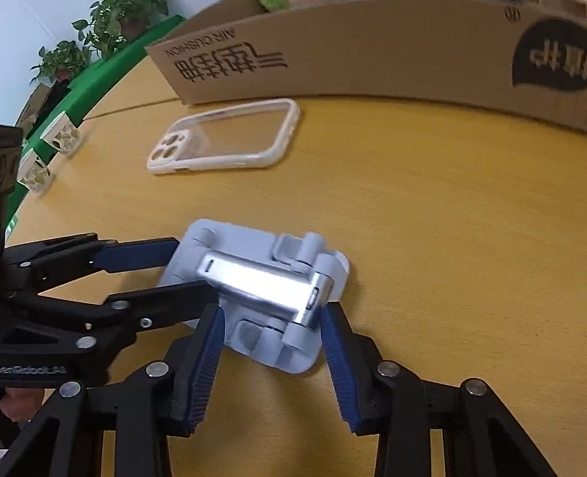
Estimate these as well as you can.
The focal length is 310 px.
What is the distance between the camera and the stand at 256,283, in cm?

I'd say 13.7cm.

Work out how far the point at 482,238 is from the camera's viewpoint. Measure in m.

Roughly 0.132m from the viewpoint.

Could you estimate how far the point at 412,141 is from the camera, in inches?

Maybe 7.1in.

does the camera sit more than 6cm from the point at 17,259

Yep

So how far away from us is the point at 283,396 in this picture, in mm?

Around 127mm.

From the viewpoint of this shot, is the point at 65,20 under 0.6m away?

Nope

